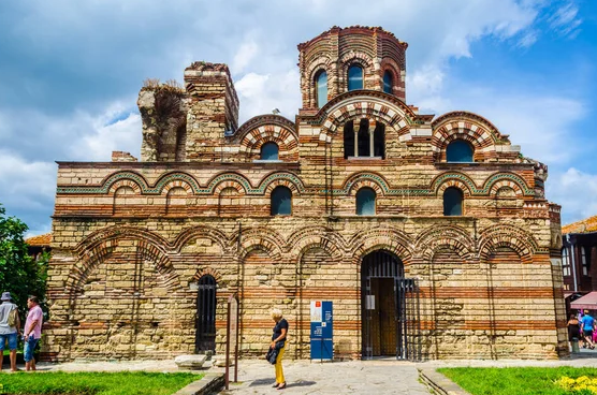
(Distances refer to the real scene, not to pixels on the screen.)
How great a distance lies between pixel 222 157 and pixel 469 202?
298 inches

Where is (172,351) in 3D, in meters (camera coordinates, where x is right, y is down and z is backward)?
(-3.32, 4.05, -12.98)

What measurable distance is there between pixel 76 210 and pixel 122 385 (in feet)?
21.8

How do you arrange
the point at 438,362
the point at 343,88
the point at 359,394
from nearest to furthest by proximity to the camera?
1. the point at 359,394
2. the point at 438,362
3. the point at 343,88

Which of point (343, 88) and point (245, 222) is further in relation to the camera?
point (343, 88)

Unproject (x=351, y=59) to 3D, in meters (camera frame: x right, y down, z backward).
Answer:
(2.10, -5.46, -19.46)

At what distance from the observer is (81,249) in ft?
44.2

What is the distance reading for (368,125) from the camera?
48.2ft

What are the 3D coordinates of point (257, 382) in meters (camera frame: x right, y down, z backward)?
(-0.81, 3.64, -9.71)

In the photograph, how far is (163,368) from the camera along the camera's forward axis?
11320mm

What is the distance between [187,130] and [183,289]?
5753 millimetres

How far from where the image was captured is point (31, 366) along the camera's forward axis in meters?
11.2

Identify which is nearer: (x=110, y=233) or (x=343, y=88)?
(x=110, y=233)

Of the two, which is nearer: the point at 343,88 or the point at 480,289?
the point at 480,289

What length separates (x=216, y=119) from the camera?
16293mm

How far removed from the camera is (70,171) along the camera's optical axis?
13.9m

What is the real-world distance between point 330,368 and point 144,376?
4.25 m

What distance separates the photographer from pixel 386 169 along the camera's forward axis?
46.7 ft

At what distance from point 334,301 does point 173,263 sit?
14.7 feet

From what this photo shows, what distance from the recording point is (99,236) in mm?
13534

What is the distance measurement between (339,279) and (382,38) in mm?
10849

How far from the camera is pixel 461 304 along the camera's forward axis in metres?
13.3

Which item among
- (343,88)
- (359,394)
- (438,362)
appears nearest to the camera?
(359,394)
